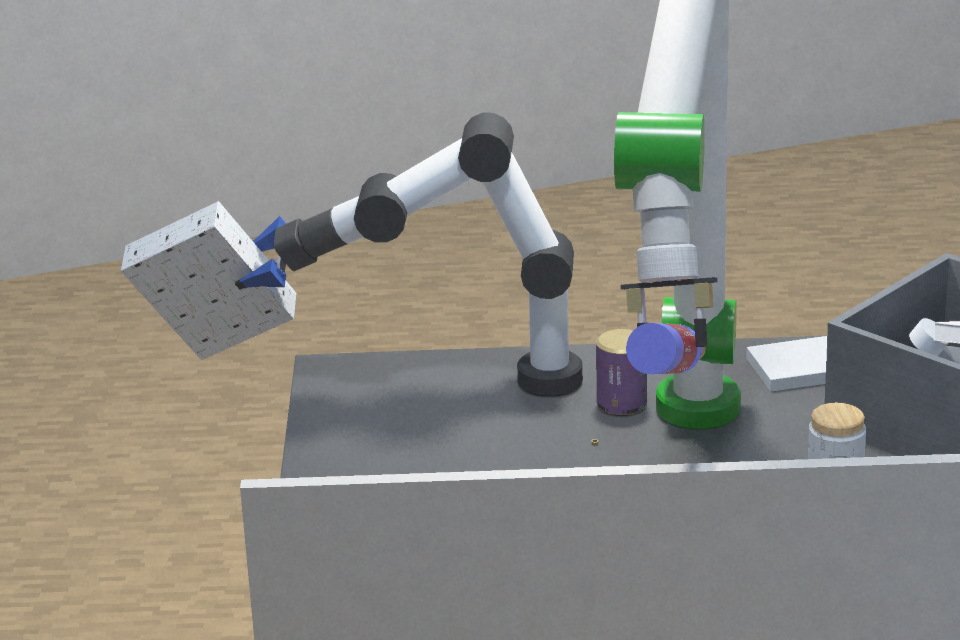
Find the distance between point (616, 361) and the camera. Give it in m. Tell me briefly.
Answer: Estimated at 3.30 meters.
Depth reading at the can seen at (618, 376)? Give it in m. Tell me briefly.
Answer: 3.31 meters or so.
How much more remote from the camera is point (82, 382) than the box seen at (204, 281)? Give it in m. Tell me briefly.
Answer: About 1.66 meters.
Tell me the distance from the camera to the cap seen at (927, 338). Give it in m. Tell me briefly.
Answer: It's 3.27 meters away.
